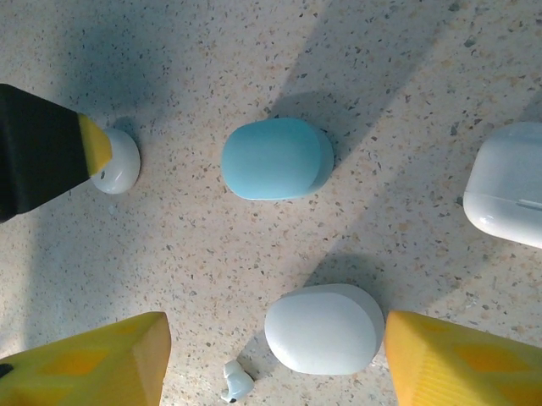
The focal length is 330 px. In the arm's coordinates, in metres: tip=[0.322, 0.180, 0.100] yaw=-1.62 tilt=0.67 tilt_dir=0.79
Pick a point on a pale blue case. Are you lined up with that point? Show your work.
Pale blue case: at (277, 158)
Where the gripper would land if lowered straight down: (364, 268)
Gap right in the image ≈ -0.035 m
Gap up in the image ≈ 0.055 m
Image right, in the arm's axes = (cos(yaw), sin(yaw)) = (cos(-1.62), sin(-1.62)) = (-0.049, -0.999)
Image up, in the arm's axes = (-sin(yaw), cos(yaw)) = (0.999, -0.049)
Move = gap right · image right + gap up · image up = -0.035 · (-0.049, -0.999) + 0.055 · (0.999, -0.049) = (0.057, 0.032) m
Target = tip + move = (0.322, 0.180) + (0.057, 0.032) = (0.379, 0.212) m
Length of the move = √(0.057² + 0.032²) = 0.065 m
Lined up (within 0.02 m)? 0.065 ≥ 0.02, so no
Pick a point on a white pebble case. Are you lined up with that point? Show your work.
White pebble case: at (323, 328)
Where the gripper would land if lowered straight down: (364, 268)
Gap right in the image ≈ -0.013 m
Gap up in the image ≈ -0.025 m
Image right, in the arm's axes = (cos(yaw), sin(yaw)) = (cos(-1.62), sin(-1.62)) = (-0.049, -0.999)
Image up, in the arm's axes = (-sin(yaw), cos(yaw)) = (0.999, -0.049)
Move = gap right · image right + gap up · image up = -0.013 · (-0.049, -0.999) + (-0.025) · (0.999, -0.049) = (-0.024, 0.014) m
Target = tip + move = (0.322, 0.180) + (-0.024, 0.014) = (0.298, 0.194) m
Length of the move = √((-0.024)² + 0.014²) = 0.028 m
Lined up (within 0.02 m)? 0.028 ≥ 0.02, so no
